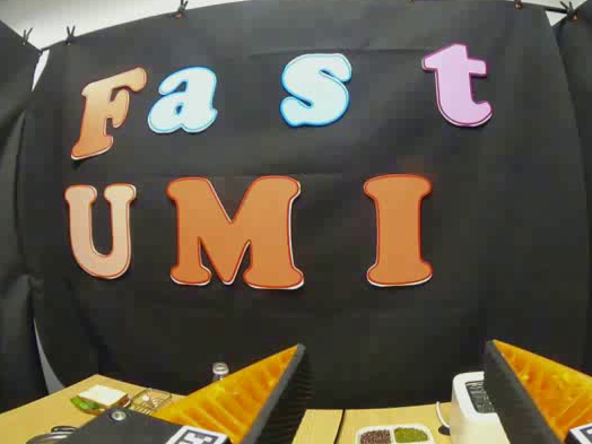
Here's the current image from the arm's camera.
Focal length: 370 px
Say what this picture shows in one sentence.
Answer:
Two gripper fingers with orange pads reach toward a wooden surface holding food and kitchen items, in front of a black backdrop with large letters spelling "Fast UMI".
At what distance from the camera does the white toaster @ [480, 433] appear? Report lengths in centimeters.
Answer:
around 42.8 cm
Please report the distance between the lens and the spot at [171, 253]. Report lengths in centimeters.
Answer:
around 93.4 cm
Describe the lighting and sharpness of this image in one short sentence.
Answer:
The scene is evenly lit, but the image is slightly soft and low in resolution.
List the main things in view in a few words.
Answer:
Gripper fingers, colourful letters, black backdrop, white toaster, bread, divided tray, bottle, wooden surface.
